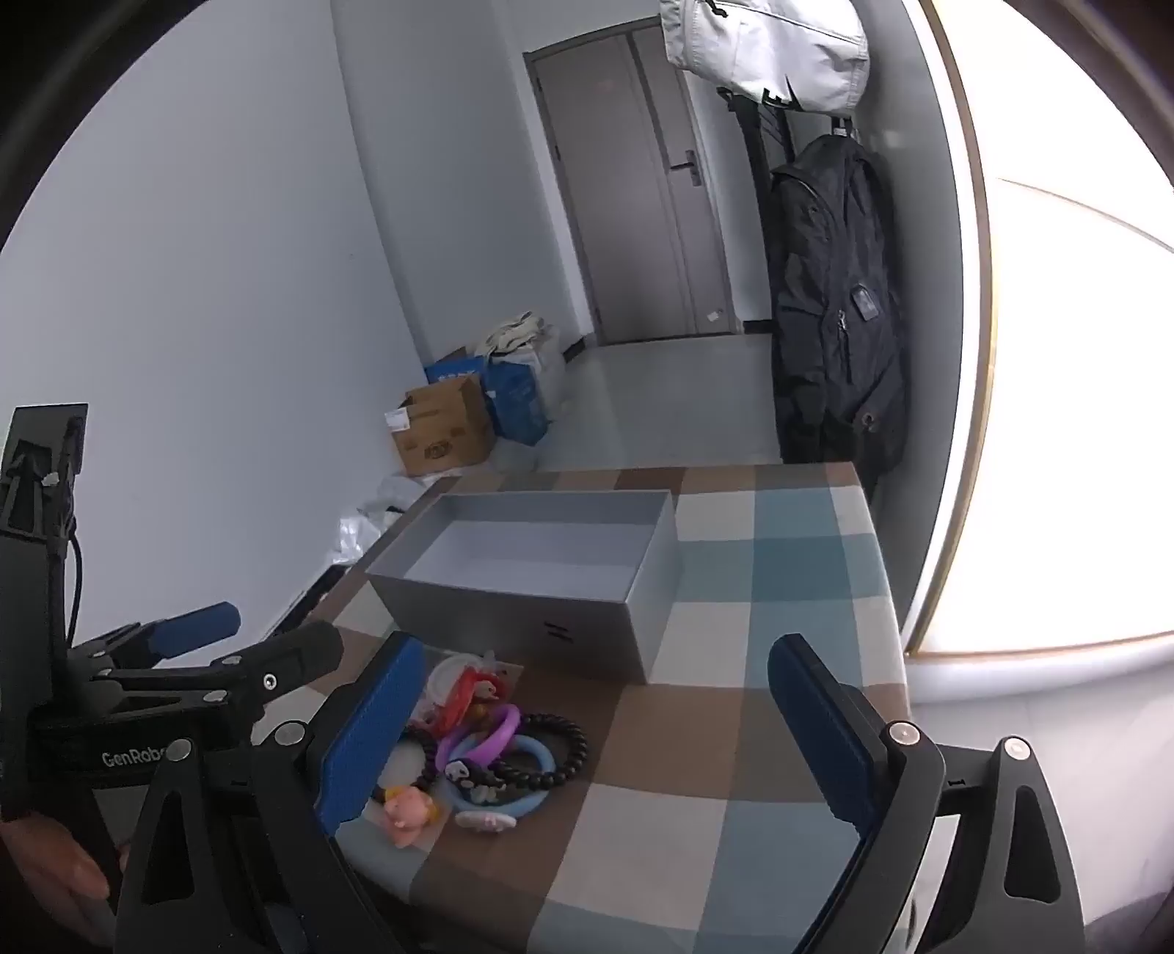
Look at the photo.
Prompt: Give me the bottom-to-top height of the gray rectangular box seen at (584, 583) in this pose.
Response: 61 millimeters.

